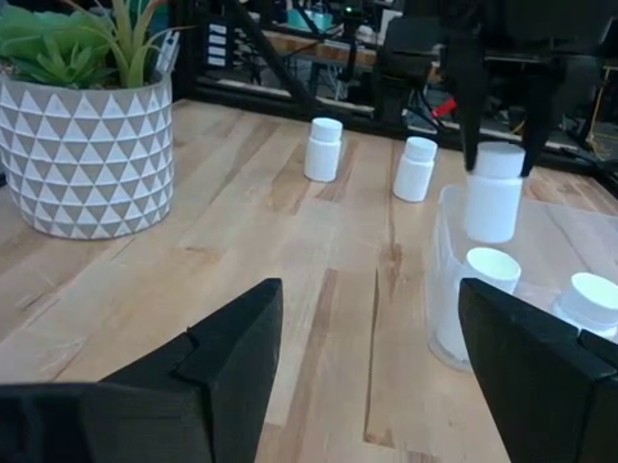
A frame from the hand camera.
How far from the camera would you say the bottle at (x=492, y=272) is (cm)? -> 24.7 cm, roughly.
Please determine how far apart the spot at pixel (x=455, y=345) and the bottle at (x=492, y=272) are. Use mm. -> ~68 mm
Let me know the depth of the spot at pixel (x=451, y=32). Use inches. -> It's 10.2 in away.
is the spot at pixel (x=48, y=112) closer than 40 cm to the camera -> Yes.
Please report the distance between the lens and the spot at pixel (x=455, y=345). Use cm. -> Depth: 28.6 cm.
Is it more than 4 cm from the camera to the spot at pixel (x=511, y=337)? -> Yes.
